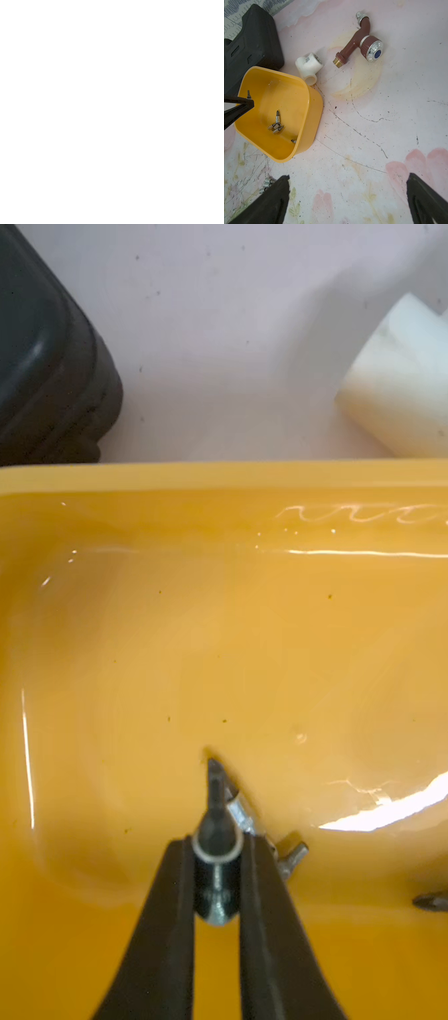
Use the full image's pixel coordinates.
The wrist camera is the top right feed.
Question: Is the white pipe tee at [309, 66] on the gripper's line, within 42 millimetres? Reply YES or NO.
Answer: NO.

Question: is the brown tap at [363, 44] left of the jaws
Reply YES or NO.
Answer: NO.

Question: Moving forward 100 millimetres along where it's aimed, does the hand stay short of the white pipe tee at [309, 66]? Reply YES or NO.
Answer: YES.

Question: Suppose you drive the end effector forward by 100 millimetres. Would you still come up short of the brown tap at [363, 44]? Reply YES or NO.
Answer: YES.

Question: Teleop check: in the wrist view, should I jog up or down to line up with the brown tap at [363, 44], and how far?
Answer: A correction of 84 millimetres up.

